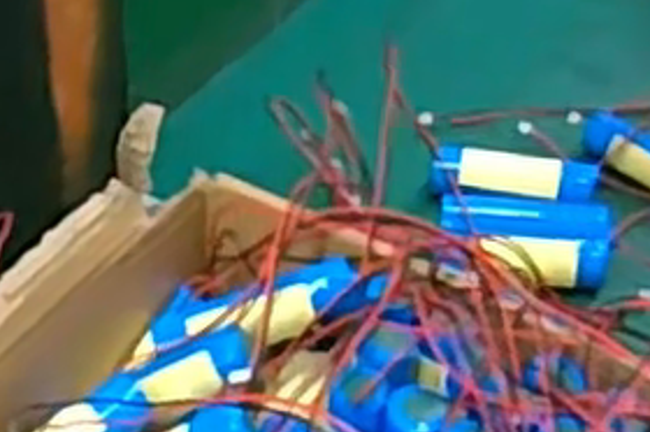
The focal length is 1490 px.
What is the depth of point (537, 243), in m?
0.571
